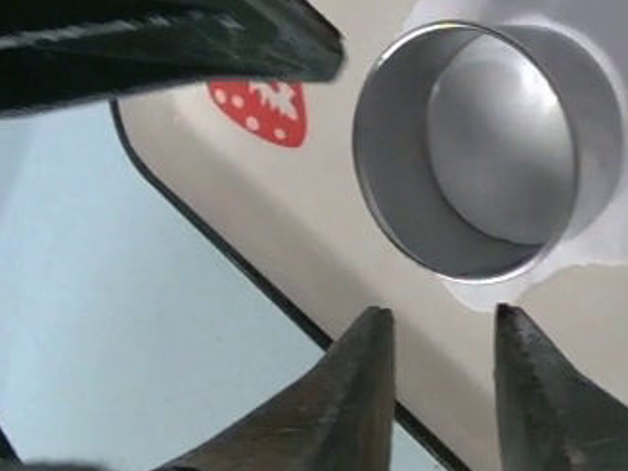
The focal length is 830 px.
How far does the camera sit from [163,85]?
0.183 meters

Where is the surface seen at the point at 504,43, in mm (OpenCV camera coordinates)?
(54, -54, 227)

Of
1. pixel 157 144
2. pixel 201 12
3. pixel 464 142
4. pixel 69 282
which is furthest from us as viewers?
pixel 69 282

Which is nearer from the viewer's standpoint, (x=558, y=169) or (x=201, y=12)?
(x=201, y=12)

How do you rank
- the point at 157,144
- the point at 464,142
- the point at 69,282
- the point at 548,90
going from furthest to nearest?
1. the point at 69,282
2. the point at 157,144
3. the point at 464,142
4. the point at 548,90

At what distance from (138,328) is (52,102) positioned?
0.217m

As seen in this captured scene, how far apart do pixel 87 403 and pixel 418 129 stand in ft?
0.789

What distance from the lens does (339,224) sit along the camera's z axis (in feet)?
0.967

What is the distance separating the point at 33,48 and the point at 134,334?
0.229 m

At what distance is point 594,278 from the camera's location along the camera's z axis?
0.772 feet

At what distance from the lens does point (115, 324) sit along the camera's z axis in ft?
1.285

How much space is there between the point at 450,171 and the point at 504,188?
0.77 inches

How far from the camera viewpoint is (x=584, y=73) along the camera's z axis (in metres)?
0.217

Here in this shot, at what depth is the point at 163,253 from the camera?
0.361 meters

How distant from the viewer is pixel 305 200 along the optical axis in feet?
0.999

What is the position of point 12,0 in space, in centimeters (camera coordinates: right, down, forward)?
(-5.3, -4.2, 15.7)

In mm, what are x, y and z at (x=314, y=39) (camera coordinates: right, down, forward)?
(1, -42, 177)

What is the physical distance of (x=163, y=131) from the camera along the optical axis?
351 mm

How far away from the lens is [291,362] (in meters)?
0.317

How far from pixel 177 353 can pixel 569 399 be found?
0.937 ft

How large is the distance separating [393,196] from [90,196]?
0.632 ft

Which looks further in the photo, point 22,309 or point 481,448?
point 22,309

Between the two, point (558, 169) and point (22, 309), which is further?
point (22, 309)
